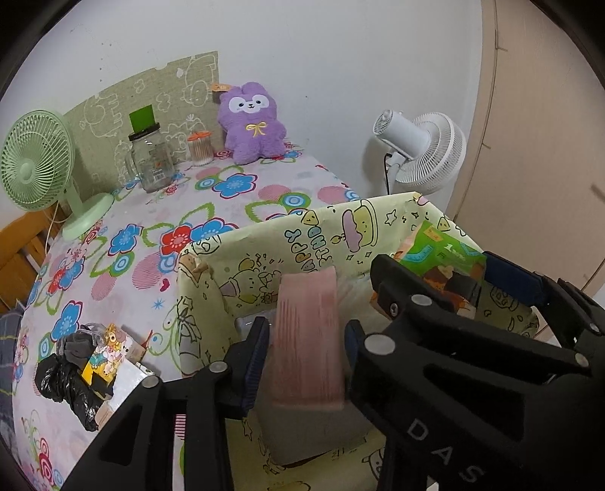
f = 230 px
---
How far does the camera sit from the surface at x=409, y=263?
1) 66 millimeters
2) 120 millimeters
2
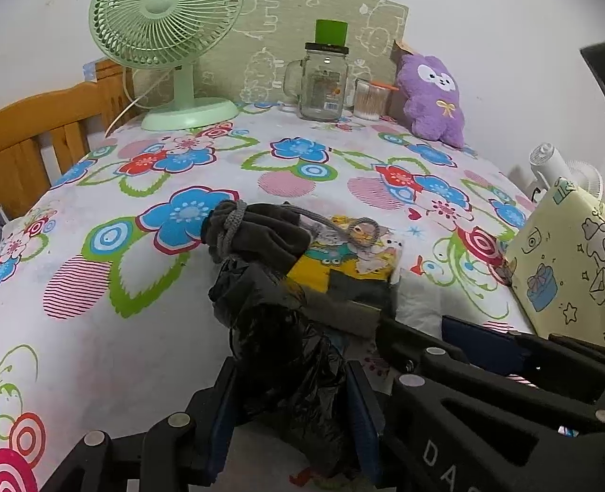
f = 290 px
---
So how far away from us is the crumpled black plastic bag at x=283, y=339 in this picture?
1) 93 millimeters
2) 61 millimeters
1
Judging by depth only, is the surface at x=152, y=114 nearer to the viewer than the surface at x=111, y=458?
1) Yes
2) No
2
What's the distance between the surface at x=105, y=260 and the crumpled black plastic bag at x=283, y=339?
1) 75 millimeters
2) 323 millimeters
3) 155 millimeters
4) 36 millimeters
3
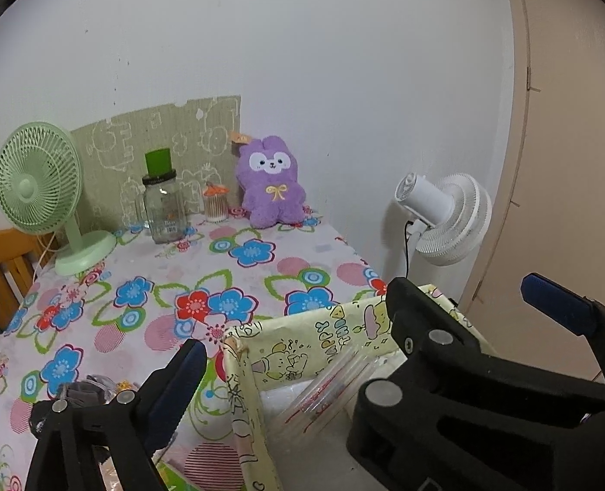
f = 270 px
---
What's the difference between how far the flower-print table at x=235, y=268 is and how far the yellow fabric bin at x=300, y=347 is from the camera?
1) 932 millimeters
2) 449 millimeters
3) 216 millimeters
3
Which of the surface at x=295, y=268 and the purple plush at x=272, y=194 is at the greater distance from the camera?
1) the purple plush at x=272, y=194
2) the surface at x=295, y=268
1
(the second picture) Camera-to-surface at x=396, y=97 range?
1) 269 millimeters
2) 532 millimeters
2
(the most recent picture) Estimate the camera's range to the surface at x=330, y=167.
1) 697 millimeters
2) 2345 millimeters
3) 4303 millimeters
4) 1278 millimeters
1
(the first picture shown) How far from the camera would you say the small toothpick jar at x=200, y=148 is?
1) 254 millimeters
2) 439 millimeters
2
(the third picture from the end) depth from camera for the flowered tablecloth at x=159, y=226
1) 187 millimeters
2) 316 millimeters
2
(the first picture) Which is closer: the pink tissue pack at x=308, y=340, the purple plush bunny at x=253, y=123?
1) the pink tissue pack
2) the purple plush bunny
1
